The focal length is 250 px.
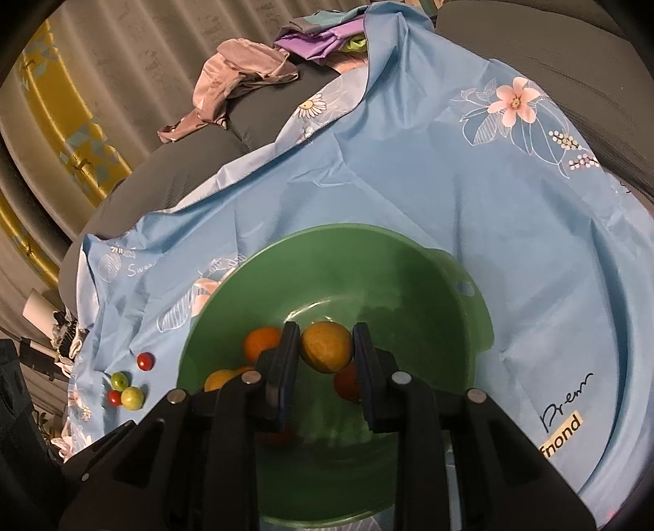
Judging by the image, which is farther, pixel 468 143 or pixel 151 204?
pixel 151 204

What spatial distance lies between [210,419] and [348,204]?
306mm

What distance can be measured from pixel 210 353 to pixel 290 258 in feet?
0.35

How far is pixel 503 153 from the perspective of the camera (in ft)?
0.94

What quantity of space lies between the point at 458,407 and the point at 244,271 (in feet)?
0.62

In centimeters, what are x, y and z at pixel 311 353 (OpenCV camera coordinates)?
(-0.7, 3.7, 10.3)

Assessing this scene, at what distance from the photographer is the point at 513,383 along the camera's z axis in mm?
133

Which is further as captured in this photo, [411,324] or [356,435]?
[411,324]

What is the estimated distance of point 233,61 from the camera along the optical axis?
1.233 ft

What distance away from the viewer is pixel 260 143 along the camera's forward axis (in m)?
0.48

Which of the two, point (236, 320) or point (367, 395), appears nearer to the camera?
point (367, 395)

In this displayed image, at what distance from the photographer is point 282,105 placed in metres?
0.45

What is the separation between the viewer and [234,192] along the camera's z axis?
0.50 m

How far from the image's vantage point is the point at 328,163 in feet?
1.27

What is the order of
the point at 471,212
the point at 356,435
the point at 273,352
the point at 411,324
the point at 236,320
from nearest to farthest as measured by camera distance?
the point at 273,352
the point at 356,435
the point at 411,324
the point at 236,320
the point at 471,212

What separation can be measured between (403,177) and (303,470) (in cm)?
36.1

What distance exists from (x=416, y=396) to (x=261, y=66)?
22.59 inches

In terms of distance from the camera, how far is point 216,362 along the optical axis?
0.19m

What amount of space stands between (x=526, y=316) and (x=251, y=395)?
21.0 centimetres

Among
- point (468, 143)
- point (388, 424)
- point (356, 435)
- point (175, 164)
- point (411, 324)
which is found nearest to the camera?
point (388, 424)

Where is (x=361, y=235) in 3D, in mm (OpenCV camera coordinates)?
(24, -23, 180)

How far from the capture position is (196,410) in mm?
62

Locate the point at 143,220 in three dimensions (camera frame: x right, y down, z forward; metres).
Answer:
(-0.405, -0.103, 0.432)
